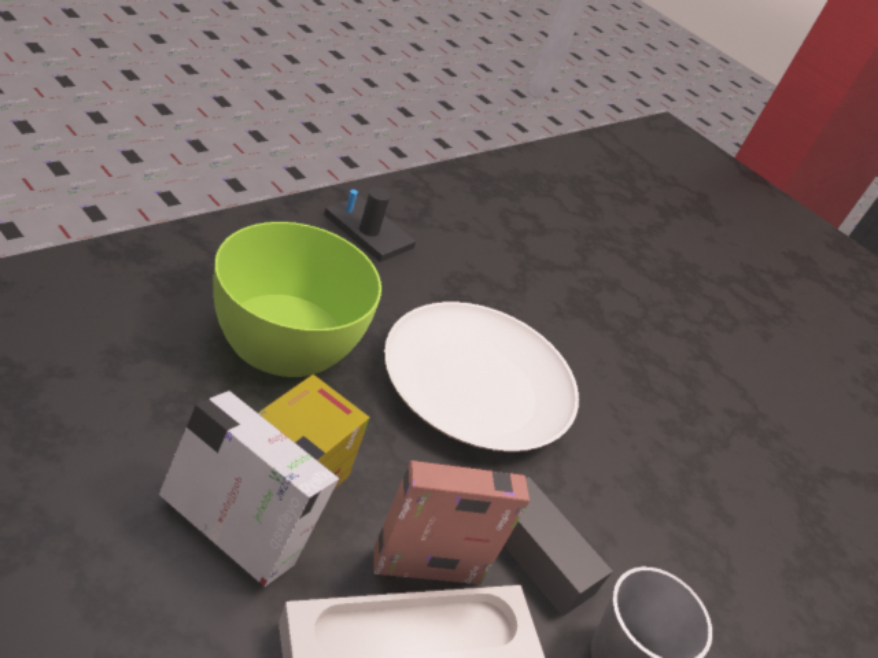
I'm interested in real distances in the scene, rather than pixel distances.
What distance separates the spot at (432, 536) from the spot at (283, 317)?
349 millimeters.
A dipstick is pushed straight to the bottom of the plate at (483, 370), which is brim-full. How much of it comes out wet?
26 millimeters.
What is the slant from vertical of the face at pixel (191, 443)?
17°.
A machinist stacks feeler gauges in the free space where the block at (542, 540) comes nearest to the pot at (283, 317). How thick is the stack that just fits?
214 millimeters.
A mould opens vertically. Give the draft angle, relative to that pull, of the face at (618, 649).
10°.
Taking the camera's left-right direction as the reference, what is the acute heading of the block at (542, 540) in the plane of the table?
51°.
